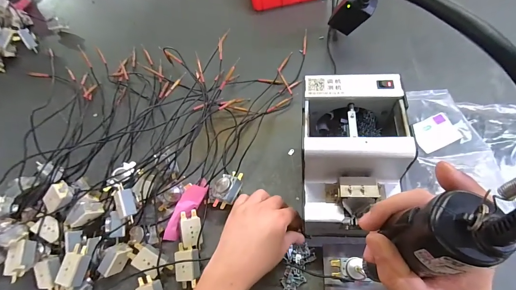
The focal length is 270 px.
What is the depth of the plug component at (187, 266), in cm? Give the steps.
Endpoints: (181, 243), (184, 288)
True size ≈ 6.3 cm
Size in pixels = √((184 - 181)² + (288 - 243)²) = 45 px
Depth = focal length × true size / size in pixels = 270 × 6.3 / 45 = 37.8 cm
